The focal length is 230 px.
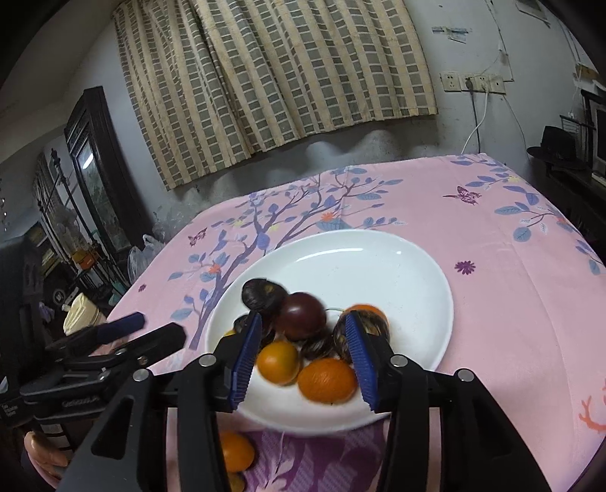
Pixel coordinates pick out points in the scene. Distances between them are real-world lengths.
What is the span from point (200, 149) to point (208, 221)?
0.664 m

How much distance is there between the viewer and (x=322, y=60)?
648 mm

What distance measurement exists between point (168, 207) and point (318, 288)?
1455mm

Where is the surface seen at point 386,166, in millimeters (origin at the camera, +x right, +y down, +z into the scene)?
(203, -226, 520)

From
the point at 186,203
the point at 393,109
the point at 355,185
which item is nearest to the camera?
the point at 355,185

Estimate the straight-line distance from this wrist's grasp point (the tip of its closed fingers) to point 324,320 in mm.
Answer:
54

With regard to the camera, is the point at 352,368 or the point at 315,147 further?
the point at 315,147

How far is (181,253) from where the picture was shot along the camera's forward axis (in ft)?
1.679

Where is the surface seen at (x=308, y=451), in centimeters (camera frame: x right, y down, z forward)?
(0.3, 15.0, 13.4)

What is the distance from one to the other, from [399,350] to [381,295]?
0.071 metres

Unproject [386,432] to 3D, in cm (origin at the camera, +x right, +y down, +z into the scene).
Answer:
(6.1, 13.0, 13.0)

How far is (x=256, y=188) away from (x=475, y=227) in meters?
1.047

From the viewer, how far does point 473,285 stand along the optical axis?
0.654 feet

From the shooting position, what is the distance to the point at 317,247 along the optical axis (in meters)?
0.320

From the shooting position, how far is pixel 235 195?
1.186 m

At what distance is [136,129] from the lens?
3.310ft

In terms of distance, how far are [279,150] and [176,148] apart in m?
0.537

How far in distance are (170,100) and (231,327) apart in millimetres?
1217

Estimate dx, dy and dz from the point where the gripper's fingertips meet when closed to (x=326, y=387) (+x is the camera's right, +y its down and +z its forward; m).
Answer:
(0.014, 0.055, 0.016)

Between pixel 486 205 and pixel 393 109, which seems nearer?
pixel 486 205

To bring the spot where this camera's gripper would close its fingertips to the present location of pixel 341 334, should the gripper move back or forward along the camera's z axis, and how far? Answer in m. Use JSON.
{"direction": "forward", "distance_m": 0.028}

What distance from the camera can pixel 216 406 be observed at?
6.1 centimetres

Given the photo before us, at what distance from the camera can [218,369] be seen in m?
0.072

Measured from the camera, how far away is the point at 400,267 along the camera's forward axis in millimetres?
249

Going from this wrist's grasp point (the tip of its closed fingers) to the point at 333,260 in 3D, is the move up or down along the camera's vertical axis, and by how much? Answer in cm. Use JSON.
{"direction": "up", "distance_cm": 3.3}

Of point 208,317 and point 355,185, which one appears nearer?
point 208,317

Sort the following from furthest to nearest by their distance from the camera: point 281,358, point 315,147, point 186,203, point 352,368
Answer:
point 186,203
point 315,147
point 281,358
point 352,368
